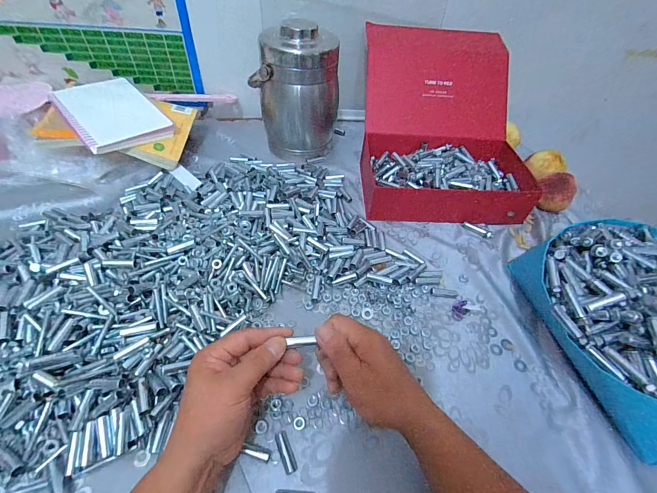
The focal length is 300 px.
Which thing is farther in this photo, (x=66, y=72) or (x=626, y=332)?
(x=66, y=72)

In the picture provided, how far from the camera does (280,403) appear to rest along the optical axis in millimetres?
352

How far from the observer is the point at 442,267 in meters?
0.499

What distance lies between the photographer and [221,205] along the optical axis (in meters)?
0.513

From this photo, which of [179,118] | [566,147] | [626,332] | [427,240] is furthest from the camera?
[566,147]

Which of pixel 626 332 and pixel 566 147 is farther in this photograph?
pixel 566 147

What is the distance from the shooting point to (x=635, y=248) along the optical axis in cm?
41.7

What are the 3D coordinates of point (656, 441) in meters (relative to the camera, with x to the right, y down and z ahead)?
(0.356, 0.211, 0.331)

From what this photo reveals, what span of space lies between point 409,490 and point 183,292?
34.4cm

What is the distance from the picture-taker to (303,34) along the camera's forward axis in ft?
1.745

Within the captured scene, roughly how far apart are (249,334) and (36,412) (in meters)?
0.242

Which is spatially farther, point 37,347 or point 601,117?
point 601,117

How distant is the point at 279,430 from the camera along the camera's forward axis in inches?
13.18

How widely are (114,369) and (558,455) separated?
1.679 feet

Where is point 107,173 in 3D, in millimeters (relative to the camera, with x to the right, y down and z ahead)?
(-429, -142, 591)

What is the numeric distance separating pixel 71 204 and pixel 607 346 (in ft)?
2.664

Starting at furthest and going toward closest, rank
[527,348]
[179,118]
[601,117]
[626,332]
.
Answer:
[601,117], [179,118], [527,348], [626,332]

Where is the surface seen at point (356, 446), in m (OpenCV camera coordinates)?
(0.030, 0.218, 0.333)

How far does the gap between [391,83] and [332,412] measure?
602mm

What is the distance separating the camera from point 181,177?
0.588m

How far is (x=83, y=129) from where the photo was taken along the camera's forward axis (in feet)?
1.781

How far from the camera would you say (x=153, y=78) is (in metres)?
0.700

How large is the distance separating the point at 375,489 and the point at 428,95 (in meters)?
0.666
